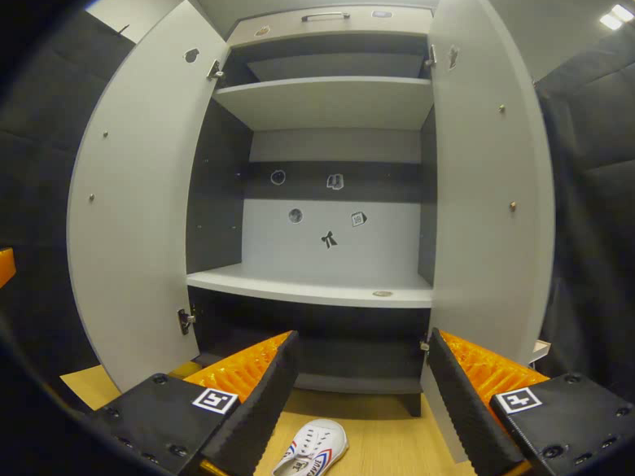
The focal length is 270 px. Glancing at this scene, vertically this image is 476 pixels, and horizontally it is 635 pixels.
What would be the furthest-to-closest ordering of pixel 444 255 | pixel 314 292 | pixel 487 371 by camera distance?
pixel 314 292, pixel 444 255, pixel 487 371

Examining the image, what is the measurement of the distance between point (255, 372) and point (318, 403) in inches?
19.54

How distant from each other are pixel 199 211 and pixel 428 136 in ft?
1.82

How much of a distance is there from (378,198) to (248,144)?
16.75 inches

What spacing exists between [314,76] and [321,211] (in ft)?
1.46

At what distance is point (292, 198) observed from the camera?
72.4 centimetres

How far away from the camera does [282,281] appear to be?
54.3 centimetres

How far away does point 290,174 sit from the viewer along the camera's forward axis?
722 millimetres

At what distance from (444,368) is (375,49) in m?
0.69

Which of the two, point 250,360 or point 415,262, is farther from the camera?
point 415,262

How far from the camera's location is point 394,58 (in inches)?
19.12

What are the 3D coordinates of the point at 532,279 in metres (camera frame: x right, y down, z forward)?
(0.143, 0.035, 0.130)

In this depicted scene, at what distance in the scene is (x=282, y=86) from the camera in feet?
1.50

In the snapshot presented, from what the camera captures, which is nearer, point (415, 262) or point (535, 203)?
point (535, 203)

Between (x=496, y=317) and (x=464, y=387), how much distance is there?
0.14 metres

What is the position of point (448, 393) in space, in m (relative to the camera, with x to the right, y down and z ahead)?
(0.058, 0.088, 0.093)

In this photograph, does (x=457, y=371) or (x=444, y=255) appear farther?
(x=444, y=255)

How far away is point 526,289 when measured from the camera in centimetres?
13.7

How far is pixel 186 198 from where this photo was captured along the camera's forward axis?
1.579 ft

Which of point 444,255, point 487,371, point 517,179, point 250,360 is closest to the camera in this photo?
point 487,371

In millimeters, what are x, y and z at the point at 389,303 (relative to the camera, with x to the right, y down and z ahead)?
(116, 124, 409)

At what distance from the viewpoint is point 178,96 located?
37.7 centimetres

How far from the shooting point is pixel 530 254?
136 millimetres
